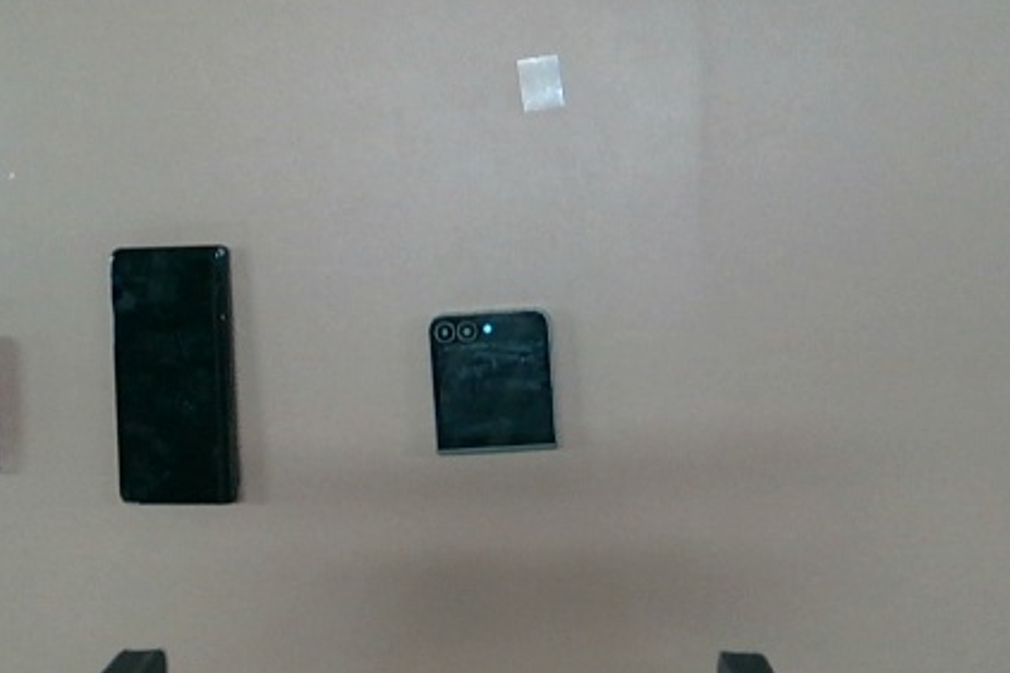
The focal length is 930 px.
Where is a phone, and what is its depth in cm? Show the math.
Location: (173, 336)
Edge pixels: (169, 248), (181, 502)
Size in pixels = sqrt((181 - 169)^2 + (502 - 248)^2) = 254 px
Actual size ≈ 15.4 cm
Depth = focal length * actual size / size in pixels = 930 * 15.4 / 254 = 56.4 cm
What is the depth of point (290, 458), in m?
0.563
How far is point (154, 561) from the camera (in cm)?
57.3
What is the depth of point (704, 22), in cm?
53.2
